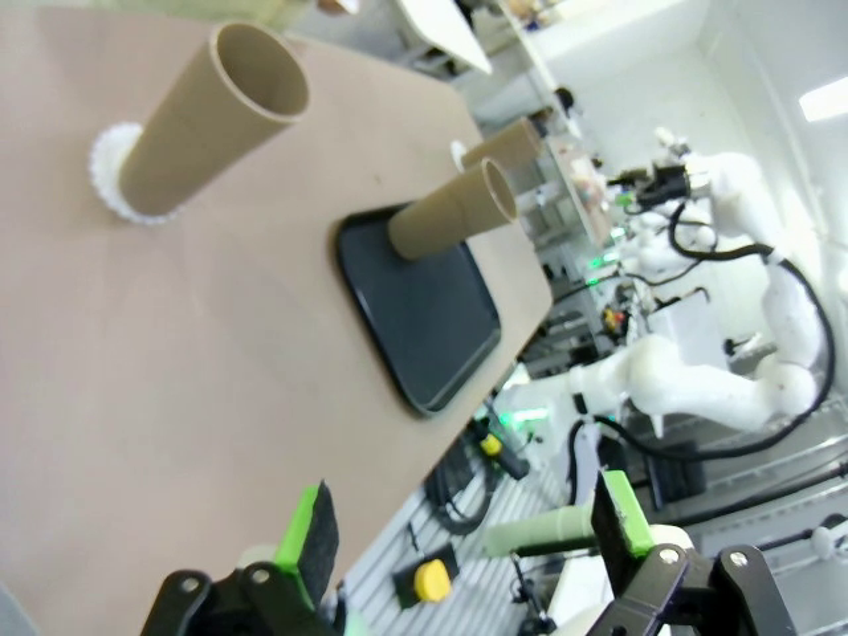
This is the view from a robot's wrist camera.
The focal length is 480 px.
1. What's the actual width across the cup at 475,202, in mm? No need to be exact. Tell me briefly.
The cup at 475,202 is approximately 71 mm in width.
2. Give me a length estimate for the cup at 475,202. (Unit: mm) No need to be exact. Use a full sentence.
The overall length of the cup at 475,202 works out to 170 mm.
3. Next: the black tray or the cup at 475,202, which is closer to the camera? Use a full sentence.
Between the black tray and the cup at 475,202, the one that comes first in depth is the cup.
